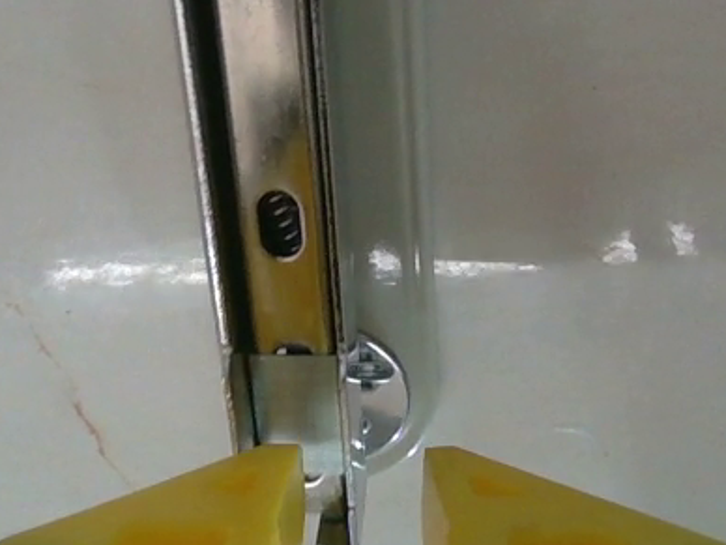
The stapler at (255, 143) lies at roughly 8 centimetres from the camera.
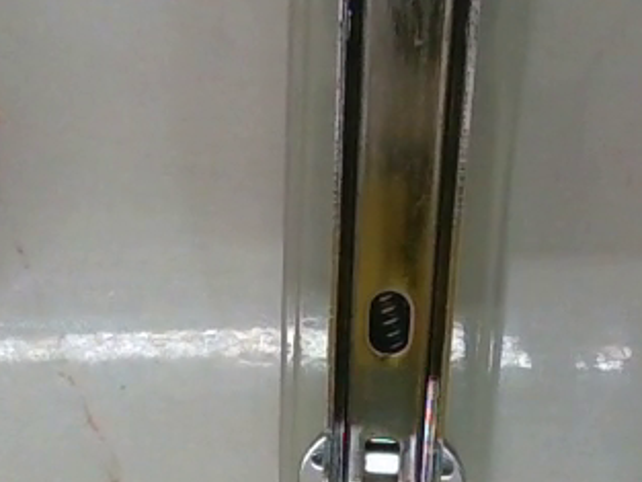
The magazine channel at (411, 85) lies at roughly 9 centimetres from the camera.
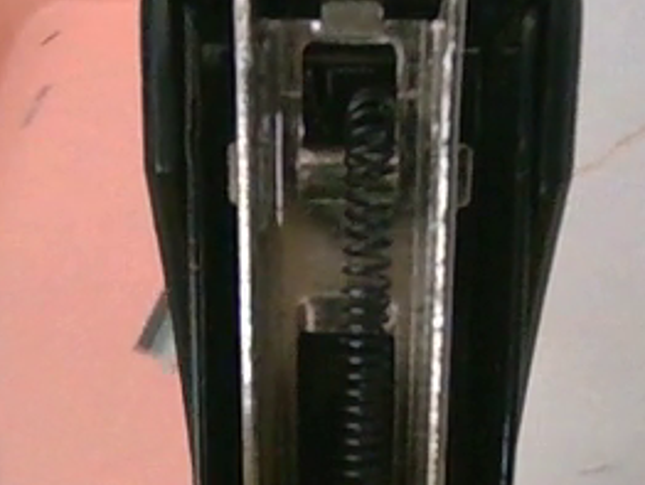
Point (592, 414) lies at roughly 18 centimetres from the camera.
